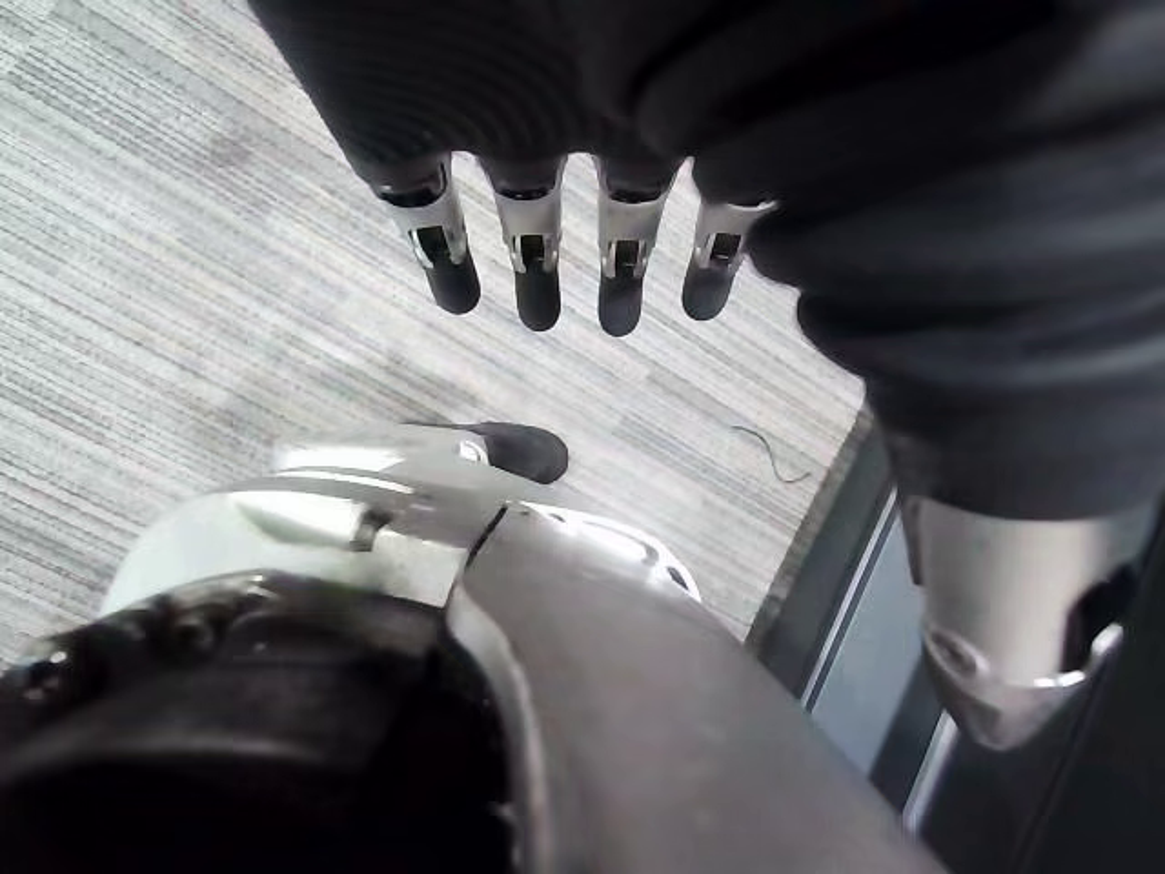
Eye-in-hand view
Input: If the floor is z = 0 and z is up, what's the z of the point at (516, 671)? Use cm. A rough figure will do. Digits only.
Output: 50
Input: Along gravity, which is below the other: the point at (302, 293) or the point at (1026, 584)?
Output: point at (302, 293)
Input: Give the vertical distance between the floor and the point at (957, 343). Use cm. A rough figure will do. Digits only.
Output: 53
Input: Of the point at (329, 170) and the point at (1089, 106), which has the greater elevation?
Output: point at (1089, 106)
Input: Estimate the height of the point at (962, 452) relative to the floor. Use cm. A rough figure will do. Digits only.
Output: 53
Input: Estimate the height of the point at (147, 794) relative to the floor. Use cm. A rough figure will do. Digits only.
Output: 51
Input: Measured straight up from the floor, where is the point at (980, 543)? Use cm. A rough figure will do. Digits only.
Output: 52
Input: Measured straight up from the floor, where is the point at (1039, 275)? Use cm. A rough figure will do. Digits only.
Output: 54
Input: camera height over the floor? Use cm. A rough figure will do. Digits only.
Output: 58
